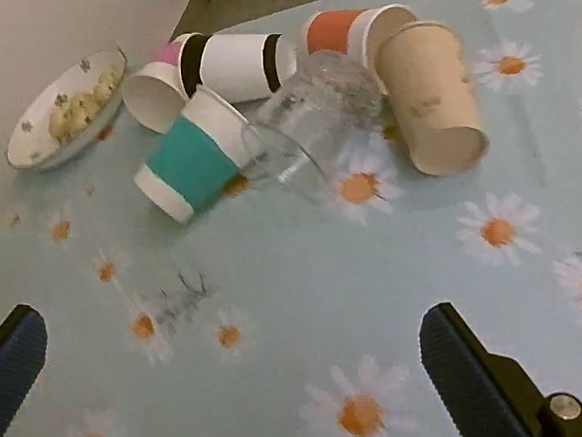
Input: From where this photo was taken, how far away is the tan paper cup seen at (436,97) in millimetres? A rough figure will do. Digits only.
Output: 259
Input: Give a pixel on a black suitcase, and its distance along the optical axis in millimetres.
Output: black suitcase not visible
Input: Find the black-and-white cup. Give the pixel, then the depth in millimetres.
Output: (237,63), 394 millimetres
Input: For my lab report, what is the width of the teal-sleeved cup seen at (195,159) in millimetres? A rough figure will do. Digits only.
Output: 62
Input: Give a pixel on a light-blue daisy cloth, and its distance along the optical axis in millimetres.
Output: (387,286), 261 millimetres
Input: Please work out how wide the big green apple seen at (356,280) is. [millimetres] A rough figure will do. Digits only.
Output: no big green apple visible
